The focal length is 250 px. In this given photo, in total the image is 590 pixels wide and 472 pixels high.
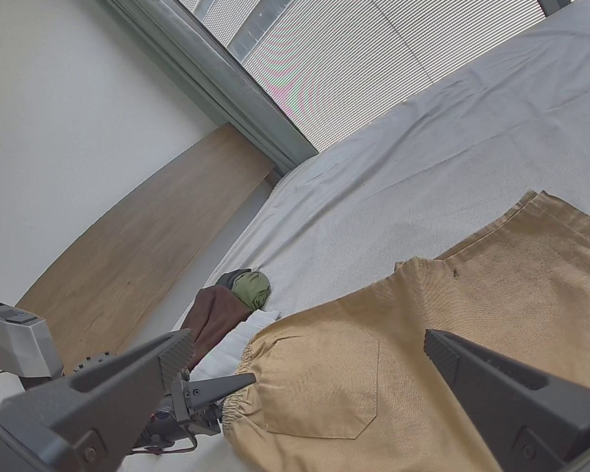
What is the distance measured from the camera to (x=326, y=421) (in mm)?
204

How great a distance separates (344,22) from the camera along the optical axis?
840 mm

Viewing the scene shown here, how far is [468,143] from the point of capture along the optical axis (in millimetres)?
366

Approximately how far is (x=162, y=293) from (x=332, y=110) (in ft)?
3.78

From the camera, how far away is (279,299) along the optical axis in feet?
1.62

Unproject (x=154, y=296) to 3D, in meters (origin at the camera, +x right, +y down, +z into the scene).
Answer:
(-0.532, 0.237, 0.865)

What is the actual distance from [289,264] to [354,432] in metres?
0.41

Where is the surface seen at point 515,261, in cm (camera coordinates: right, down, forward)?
(20.9, 3.0, 18.5)

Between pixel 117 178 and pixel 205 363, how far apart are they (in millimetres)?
917

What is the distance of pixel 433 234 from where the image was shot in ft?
1.00

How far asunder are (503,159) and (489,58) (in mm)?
613

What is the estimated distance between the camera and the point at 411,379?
19.4 centimetres

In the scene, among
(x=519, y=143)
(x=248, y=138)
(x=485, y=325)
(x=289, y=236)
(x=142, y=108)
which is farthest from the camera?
(x=248, y=138)

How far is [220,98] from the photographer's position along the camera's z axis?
3.947ft

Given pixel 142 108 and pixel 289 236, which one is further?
pixel 142 108

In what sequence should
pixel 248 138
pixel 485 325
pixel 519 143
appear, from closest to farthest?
pixel 485 325, pixel 519 143, pixel 248 138

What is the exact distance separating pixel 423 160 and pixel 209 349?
1.875 ft

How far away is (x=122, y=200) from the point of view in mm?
892

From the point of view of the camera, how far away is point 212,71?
42.98 inches

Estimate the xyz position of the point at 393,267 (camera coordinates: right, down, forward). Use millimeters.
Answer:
(135, 45, 327)

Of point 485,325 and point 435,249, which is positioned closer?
point 485,325

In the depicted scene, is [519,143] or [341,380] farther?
[519,143]

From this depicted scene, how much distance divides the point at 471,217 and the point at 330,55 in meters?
1.08
